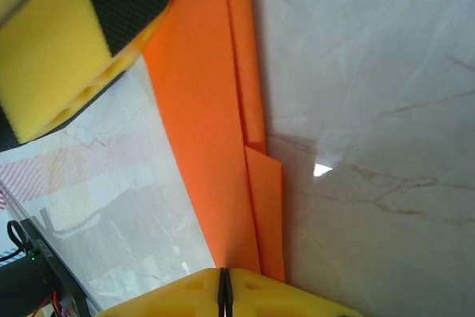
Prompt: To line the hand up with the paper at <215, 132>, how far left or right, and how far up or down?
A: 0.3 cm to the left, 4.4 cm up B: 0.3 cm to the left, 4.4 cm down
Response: A: 0.3 cm to the left, 4.4 cm up

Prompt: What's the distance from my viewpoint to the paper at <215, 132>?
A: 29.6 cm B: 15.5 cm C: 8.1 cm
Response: C: 8.1 cm

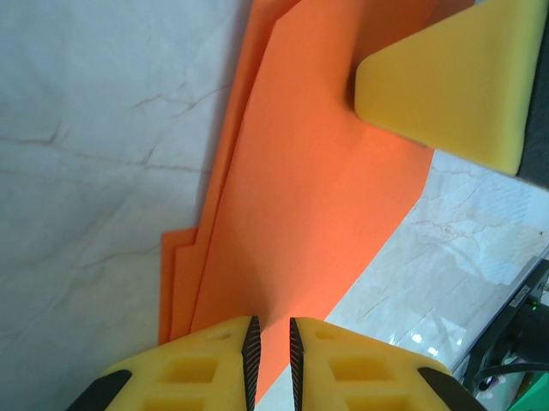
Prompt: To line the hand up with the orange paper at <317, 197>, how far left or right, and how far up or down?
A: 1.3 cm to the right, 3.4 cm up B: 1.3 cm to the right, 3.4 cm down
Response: A: 1.3 cm to the right, 3.4 cm up

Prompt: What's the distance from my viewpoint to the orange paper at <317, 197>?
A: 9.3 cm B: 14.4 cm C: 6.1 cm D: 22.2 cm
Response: A: 9.3 cm

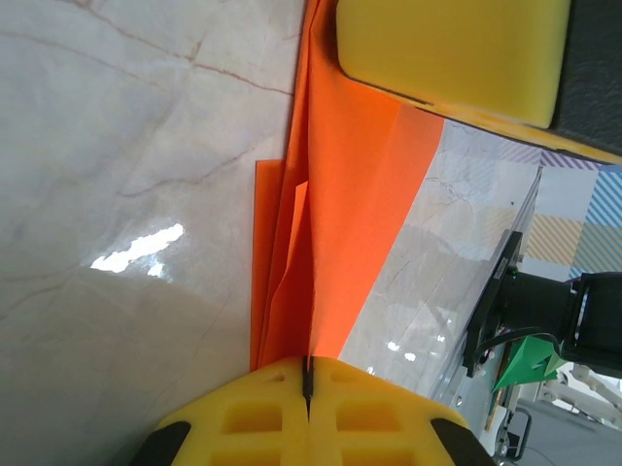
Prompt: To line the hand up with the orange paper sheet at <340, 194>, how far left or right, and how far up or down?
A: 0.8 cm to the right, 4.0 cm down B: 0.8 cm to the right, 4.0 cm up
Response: B: 0.8 cm to the right, 4.0 cm up

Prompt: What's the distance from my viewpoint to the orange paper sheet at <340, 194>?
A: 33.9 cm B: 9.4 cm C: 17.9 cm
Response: B: 9.4 cm

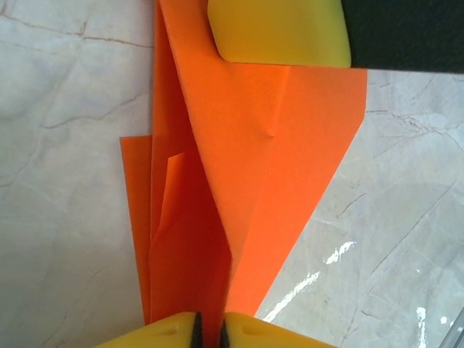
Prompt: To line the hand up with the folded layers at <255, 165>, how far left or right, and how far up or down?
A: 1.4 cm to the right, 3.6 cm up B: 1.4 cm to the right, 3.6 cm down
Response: A: 1.4 cm to the right, 3.6 cm up

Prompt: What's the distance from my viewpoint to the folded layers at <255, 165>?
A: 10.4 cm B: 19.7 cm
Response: A: 10.4 cm

